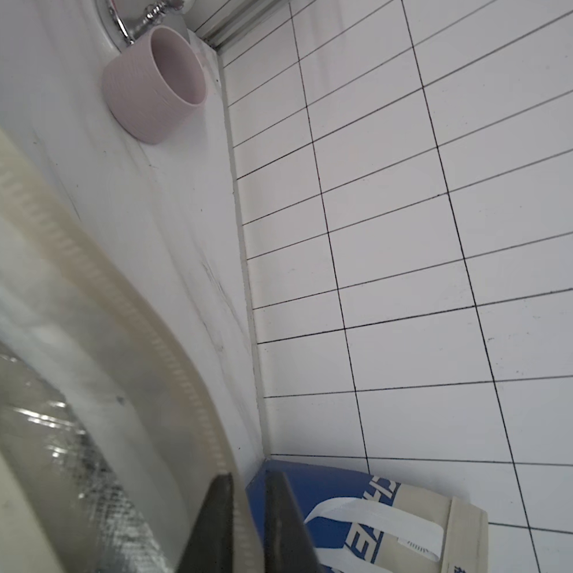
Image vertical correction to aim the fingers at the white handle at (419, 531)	down
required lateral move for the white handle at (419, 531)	right
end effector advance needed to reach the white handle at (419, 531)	16.7 centimetres
